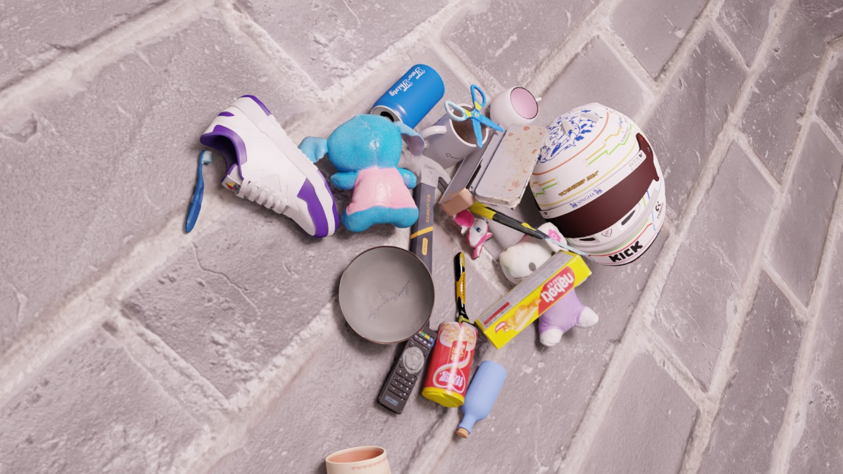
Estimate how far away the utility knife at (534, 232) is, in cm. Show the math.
Edges: (470, 207), (586, 254)
Physical size across the view ≈ 22.2 cm
Size in the image = sqrt((586 - 470)^2 + (254 - 207)^2) = 125 px
Focal length ≈ 600 px
Distance = focal length * physical size / size in the image = 600 * 22.2 / 125 = 106.6 cm
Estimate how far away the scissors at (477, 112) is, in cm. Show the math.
Edges: (447, 100), (482, 147)
Physical size across the view ≈ 10.2 cm
Size in the image = sqrt((482 - 447)^2 + (147 - 100)^2) = 59 px
Distance = focal length * physical size / size in the image = 600 * 10.2 / 59 = 103.7 cm
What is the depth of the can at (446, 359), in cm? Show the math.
Edges: (464, 322), (442, 406)
Physical size across the view ≈ 13.9 cm
Size in the image = sqrt((464 - 442)^2 + (406 - 322)^2) = 87 px
Distance = focal length * physical size / size in the image = 600 * 13.9 / 87 = 95.9 cm
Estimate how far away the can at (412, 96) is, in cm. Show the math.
Edges: (390, 119), (437, 72)
Physical size across the view ≈ 11.9 cm
Size in the image = sqrt((437 - 390)^2 + (119 - 72)^2) = 66 px
Distance = focal length * physical size / size in the image = 600 * 11.9 / 66 = 108.2 cm
